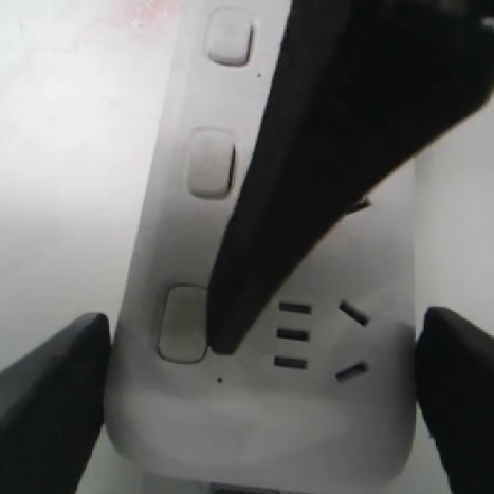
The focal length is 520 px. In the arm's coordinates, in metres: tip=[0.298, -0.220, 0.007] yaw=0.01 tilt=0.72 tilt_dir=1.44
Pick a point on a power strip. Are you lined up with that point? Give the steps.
Power strip: at (272, 422)
Going straight down, the gripper lands at: (266, 369)
Offset right in the image ≈ 0.000 m
Offset up in the image ≈ -0.011 m
Image right, in the arm's axes = (cos(yaw), sin(yaw)) = (cos(0.01), sin(0.01)) = (1.000, 0.010)
Image up, in the arm's axes = (-sin(yaw), cos(yaw)) = (-0.010, 1.000)
Move = offset right × image right + offset up × image up = 0.000 × (1.000, 0.010) + (-0.011) × (-0.010, 1.000) = (0.000, -0.011) m
Target = tip + move = (0.298, -0.220) + (0.000, -0.011) = (0.298, -0.231) m
Distance to move = √(0.000² + (-0.011)²) = 0.011 m
Lined up (within 0.02 m)? 0.011 < 0.02, so yes
